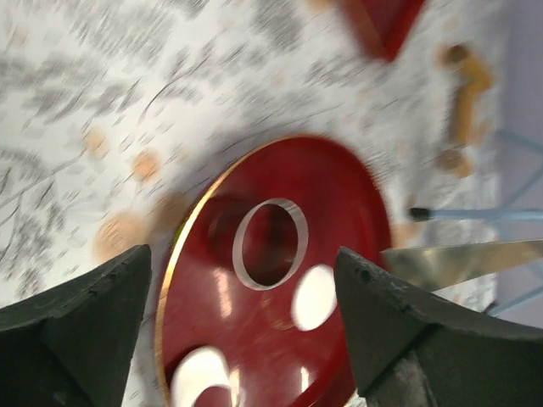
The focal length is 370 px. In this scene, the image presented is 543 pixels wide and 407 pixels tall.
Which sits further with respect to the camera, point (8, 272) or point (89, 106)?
point (89, 106)

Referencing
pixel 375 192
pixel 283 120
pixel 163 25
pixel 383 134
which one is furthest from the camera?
pixel 383 134

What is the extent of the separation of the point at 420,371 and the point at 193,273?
22.3cm

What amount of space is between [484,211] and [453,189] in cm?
10.6

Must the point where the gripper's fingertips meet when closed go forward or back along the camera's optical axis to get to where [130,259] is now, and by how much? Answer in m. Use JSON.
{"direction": "back", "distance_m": 0.029}

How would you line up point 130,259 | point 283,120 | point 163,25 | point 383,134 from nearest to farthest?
point 130,259
point 163,25
point 283,120
point 383,134

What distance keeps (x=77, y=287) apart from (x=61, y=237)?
148 millimetres

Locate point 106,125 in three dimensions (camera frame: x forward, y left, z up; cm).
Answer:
(22.9, 10.7, 5.0)

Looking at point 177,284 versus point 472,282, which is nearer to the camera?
point 177,284

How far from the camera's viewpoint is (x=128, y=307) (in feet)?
0.382

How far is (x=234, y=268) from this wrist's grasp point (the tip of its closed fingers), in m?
0.130

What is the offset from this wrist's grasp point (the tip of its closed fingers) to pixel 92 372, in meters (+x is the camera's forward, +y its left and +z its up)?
(-0.060, 0.033, -0.023)

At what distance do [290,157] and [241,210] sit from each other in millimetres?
83

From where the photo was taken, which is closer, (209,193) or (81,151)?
(81,151)

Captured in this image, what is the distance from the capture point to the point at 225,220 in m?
0.277

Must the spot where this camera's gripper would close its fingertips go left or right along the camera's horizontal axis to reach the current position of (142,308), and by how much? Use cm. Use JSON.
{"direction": "left", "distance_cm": 3.5}

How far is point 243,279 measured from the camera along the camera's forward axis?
0.270 meters

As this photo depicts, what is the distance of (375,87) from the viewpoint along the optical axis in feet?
1.406

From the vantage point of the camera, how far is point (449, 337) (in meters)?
0.066

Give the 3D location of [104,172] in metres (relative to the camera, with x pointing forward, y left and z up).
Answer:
(0.231, 0.109, 0.020)

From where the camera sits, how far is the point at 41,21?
199mm

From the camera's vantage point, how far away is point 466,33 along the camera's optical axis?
1.897ft

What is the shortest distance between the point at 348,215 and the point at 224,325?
184 millimetres

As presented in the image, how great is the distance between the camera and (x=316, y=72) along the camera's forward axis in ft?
1.181

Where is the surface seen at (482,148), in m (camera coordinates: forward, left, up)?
(0.661, -0.366, 0.095)

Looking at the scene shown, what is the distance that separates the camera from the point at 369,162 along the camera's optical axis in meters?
0.434

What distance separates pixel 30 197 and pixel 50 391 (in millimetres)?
170
